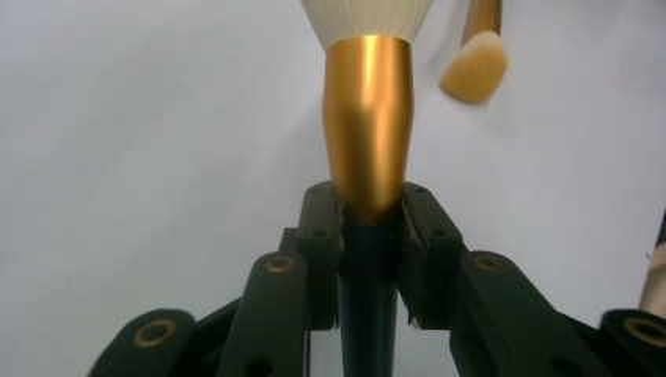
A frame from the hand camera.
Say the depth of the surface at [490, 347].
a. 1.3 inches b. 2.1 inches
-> b.
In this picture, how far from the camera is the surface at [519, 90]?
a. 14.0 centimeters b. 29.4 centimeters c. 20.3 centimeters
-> c.
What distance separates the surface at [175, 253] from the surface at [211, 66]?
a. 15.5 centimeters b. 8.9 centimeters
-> b.
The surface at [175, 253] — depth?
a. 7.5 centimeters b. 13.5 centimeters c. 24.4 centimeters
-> b.
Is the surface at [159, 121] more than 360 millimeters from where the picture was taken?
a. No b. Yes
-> a.
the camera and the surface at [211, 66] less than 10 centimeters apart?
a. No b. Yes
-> a.
